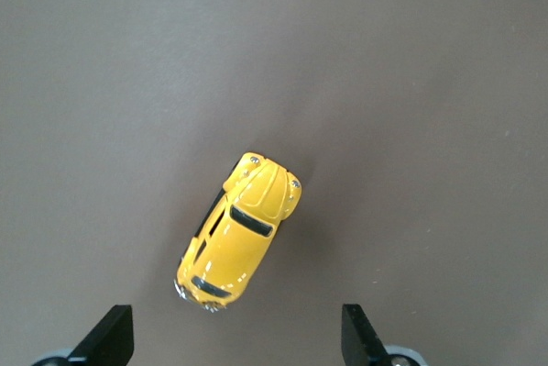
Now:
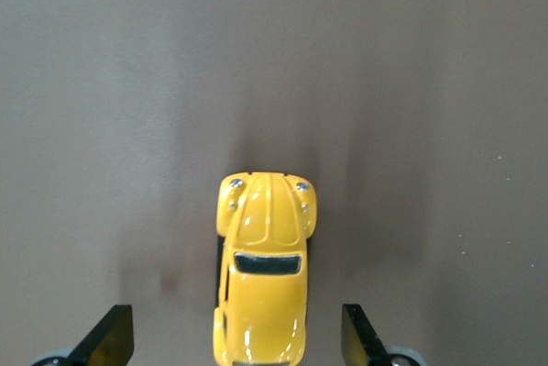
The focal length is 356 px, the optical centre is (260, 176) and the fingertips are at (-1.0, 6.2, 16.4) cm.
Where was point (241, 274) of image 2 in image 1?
[230, 220]
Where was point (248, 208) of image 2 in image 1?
[255, 180]
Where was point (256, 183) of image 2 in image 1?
[267, 166]
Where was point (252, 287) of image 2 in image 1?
[234, 231]
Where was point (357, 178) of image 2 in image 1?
[332, 196]
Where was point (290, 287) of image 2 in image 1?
[256, 244]
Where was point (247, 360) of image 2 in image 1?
[201, 278]
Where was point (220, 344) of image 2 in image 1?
[187, 263]
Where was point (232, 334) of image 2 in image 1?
[202, 258]
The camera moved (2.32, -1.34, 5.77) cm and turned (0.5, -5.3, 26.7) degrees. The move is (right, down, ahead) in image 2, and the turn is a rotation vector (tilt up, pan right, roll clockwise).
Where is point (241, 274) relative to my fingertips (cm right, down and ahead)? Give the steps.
In image 1: (230, 220)
Lens distortion: small
Corrected for the turn = (230, 220) rotated by (-0.5, 5.3, -26.7) degrees = (285, 224)
Disparity in y = 224 - 274 = -50 px
Pixels from centre = 224 - 176 = 48 px
Depth = (focal length × move down - pixels from centre × move ahead) / disparity = (356 × (-1.34) - 48 × 5.77) / (-50) = (-477.04 - 276.96) / (-50) = -754 / (-50) = 15.1 cm
Right of the camera = (x - centre x) × depth / focal length = (241 - 260) × 15.1 / 356 = -0.8 cm
Down from the camera = (y - centre y) × depth / focal length = (274 - 176) × 15.1 / 356 = 4.2 cm
From the fingertips = (right, down, depth) - fingertips = (-0.8, 4.2, 15.1) - (-1.0, 6.2, 16.4) = (0.2, -2.0, -1.3) cm
Would the fingertips close on that exact spot? no
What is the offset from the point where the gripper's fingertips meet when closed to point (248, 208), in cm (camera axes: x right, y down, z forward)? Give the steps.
In image 1: (255, 180)
Lens distortion: small
Corrected for the turn = (255, 180) rotated by (-0.5, 5.3, -26.7) degrees = (290, 177)
Disparity in x = 290 - 248 = 42 px
Pixels from centre = 290 - 260 = 30 px
Depth = (focal length × move right - pixels from centre × move ahead) / disparity = (356 × 2.32 - 30 × 5.77) / 42 = (825.92 - 173.1) / 42 = 652.82 / 42 = 15.5 cm
Right of the camera = (x - centre x) × depth / focal length = (248 - 260) × 15.5 / 356 = -0.5 cm
Down from the camera = (y - centre y) × depth / focal length = (208 - 176) × 15.5 / 356 = 1.4 cm
From the fingertips = (right, down, depth) - fingertips = (-0.5, 1.4, 15.5) - (-1.0, 6.2, 16.4) = (0.5, -4.8, -0.9) cm
Would the fingertips close on that exact spot? no
